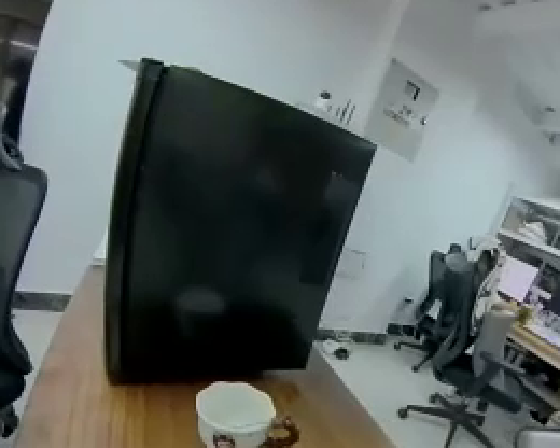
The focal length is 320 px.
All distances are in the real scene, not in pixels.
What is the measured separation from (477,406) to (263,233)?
178.0cm

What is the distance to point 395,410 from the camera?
167.8 centimetres

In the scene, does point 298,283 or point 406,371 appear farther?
point 406,371

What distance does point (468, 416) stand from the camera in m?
1.498

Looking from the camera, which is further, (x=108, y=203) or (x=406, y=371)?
(x=406, y=371)

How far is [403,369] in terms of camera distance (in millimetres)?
2251

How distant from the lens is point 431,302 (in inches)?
97.14

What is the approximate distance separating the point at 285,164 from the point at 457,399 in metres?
2.245

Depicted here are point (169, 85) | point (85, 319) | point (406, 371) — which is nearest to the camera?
point (169, 85)

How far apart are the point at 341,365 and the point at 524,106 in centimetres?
311.6

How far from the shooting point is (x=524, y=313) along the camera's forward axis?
1.876 m

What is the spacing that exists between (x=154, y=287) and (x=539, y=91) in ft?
12.581

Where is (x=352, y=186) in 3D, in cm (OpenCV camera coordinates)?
(12.0, -6.8, 57.4)

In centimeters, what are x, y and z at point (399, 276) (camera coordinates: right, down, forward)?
(99.9, 41.2, 263.3)

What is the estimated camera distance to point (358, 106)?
7.487 feet

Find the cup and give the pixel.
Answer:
(235,423)

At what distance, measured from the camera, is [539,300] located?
2157mm

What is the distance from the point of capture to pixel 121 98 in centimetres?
195.3
